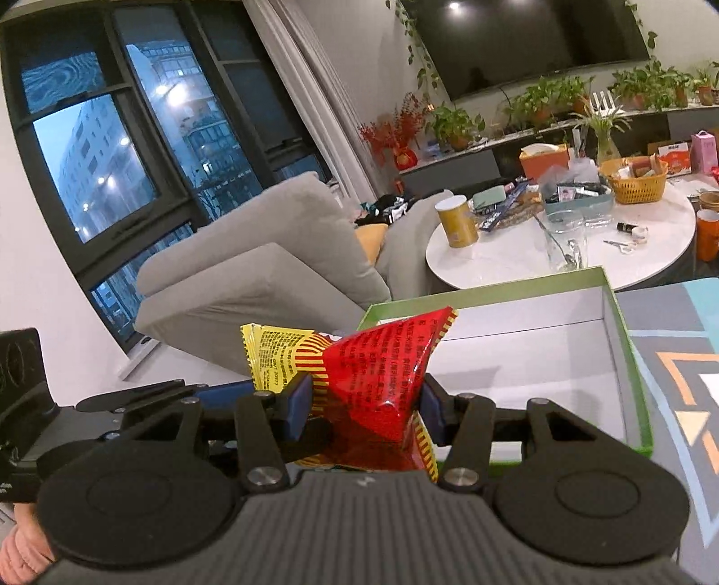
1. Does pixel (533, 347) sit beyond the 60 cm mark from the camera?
Nope
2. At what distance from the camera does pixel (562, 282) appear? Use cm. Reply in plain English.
The depth of pixel (562, 282) is 30 cm.
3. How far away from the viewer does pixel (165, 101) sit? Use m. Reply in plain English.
Pixel (165, 101) lies at roughly 1.25 m from the camera.
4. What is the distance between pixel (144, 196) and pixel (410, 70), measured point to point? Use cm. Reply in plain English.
The vector from pixel (144, 196) to pixel (410, 70) has a length of 190 cm.
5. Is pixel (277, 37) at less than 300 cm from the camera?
Yep
